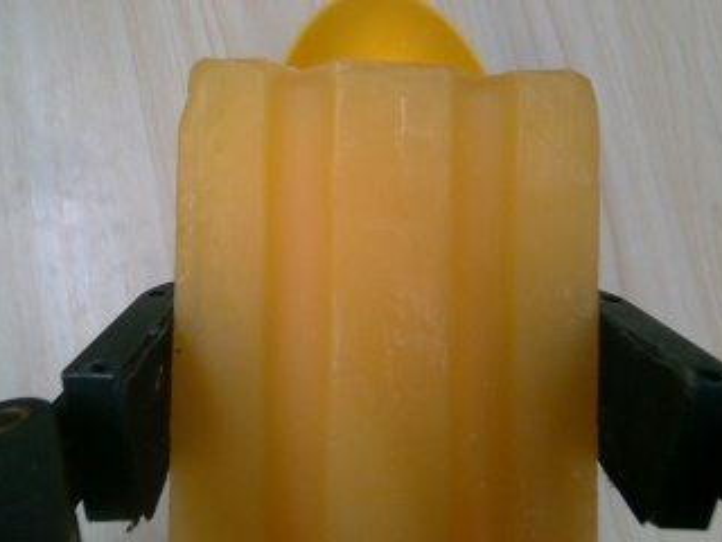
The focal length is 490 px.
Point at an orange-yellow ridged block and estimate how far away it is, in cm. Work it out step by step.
Location: (384, 389)
Edge pixels: (177, 301), (596, 301)
Apparent size = 596 - 177 = 419 px
Actual size ≈ 6.4 cm
Distance = focal length × actual size / apparent size = 490 × 6.4 / 419 = 7.5 cm
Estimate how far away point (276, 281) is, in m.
0.07
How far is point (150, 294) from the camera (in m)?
0.09
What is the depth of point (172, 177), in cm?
19.7
